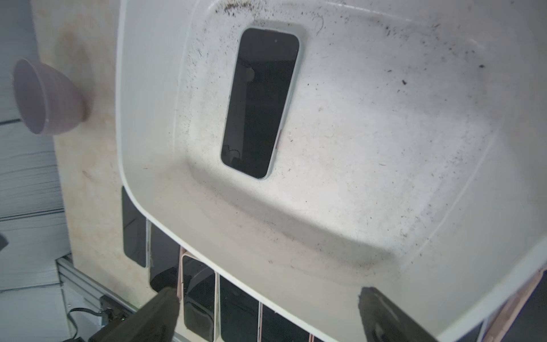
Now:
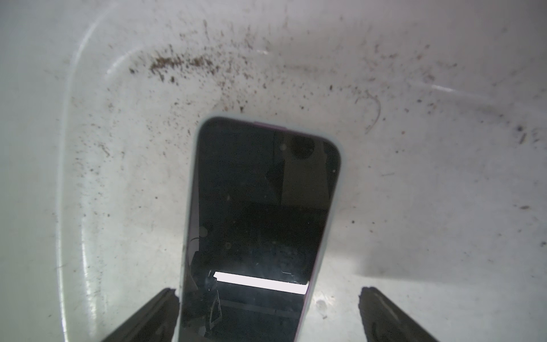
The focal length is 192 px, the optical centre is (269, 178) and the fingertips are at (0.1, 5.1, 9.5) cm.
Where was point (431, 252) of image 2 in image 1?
[344, 99]
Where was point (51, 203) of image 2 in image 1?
[176, 75]
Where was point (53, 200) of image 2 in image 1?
[178, 73]
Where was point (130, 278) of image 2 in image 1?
[203, 122]
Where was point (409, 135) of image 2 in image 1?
[336, 35]
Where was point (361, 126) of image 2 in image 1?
[314, 32]
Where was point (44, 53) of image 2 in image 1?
[186, 1]
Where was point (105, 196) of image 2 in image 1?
[197, 78]
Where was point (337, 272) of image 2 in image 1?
[298, 113]
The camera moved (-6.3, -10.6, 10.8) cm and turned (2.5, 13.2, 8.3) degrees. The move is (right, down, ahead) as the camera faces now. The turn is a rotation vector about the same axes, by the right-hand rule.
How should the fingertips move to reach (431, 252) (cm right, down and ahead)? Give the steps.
Same point in image 1: (344, 99)
Lens distortion: small
With the camera's turn undone = (344, 99) rotated by (-2.5, -13.2, -8.3) degrees = (285, 106)
Disparity in x = 285 - 431 = -146 px
Pixels from centre = 285 - 269 = 16 px
Depth = (focal length · move right - pixels from centre · move ahead) / disparity = (192 · (-6.3) - 16 · 10.8) / (-146) = (-1209.6 - 172.8) / (-146) = -1382.4 / (-146) = 9.5 cm
Right of the camera ≈ 8.0 cm
Down from the camera ≈ 3.4 cm
From the fingertips = (right, down, depth) - fingertips = (8.0, 3.4, 9.5) - (0.1, 5.1, 9.5) = (7.9, -1.7, 0.0) cm
Between the fingers? no
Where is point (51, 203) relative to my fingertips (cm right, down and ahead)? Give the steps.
Same point in image 1: (176, 75)
Lens distortion: small, but non-square pixels can throw off triangulation
Estimated depth ≈ 10.8 cm
Right of the camera ≈ -12.4 cm
Down from the camera ≈ 1.3 cm
From the fingertips = (right, down, depth) - fingertips = (-12.4, 1.3, 10.8) - (0.1, 5.1, 9.5) = (-12.5, -3.8, 1.3) cm
Between the fingers? no
